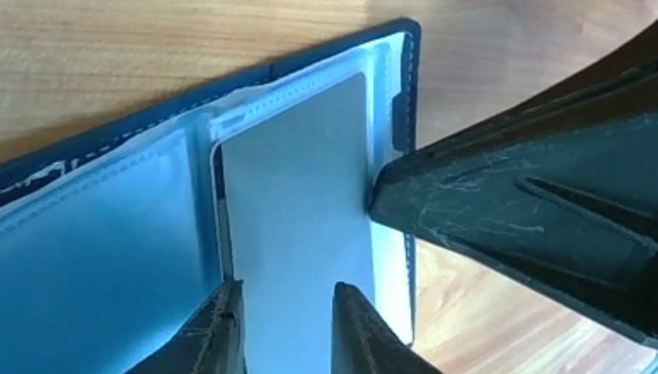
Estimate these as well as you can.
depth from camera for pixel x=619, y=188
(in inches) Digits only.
6.9
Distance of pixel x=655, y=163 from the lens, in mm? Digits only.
172
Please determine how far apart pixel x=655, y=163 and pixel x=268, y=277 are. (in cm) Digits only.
9.2
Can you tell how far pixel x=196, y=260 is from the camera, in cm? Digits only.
14.9
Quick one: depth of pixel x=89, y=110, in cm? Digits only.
12.5
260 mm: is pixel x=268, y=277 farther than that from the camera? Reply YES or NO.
NO
